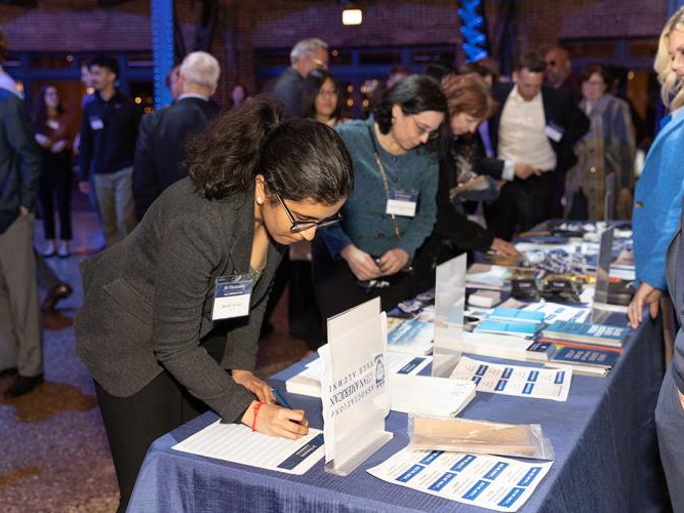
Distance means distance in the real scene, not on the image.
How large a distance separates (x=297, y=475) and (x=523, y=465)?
0.40 m

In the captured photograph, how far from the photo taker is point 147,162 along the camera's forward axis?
4.02m

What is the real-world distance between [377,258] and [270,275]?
109cm

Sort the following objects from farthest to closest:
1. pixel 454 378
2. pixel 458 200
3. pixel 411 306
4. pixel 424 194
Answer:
pixel 458 200 > pixel 424 194 > pixel 411 306 > pixel 454 378

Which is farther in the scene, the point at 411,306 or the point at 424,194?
the point at 424,194

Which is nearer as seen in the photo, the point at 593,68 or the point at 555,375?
the point at 555,375

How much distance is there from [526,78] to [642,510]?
3.23 metres

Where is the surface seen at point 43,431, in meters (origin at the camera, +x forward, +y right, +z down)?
(3.23, -1.20, 0.71)

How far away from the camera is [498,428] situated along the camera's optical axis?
1.55 metres

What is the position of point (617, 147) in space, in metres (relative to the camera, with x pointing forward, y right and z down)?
(5.90, 2.00, -0.79)

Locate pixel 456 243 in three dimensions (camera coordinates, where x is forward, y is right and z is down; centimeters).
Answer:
(330, 47, -5)

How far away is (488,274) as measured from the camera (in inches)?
117

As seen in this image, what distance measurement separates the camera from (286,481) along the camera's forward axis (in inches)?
54.1

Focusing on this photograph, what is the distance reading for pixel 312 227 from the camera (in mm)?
1581

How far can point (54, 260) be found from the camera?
6.62 metres

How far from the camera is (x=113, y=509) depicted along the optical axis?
8.52ft

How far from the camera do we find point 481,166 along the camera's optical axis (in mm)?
4427

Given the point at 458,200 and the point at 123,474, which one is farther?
the point at 458,200

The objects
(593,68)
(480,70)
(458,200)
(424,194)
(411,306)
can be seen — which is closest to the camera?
(411,306)

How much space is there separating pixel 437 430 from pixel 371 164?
1.39m

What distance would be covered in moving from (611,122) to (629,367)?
418 cm

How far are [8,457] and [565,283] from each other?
2.13 m

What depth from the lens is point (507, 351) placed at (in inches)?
82.1
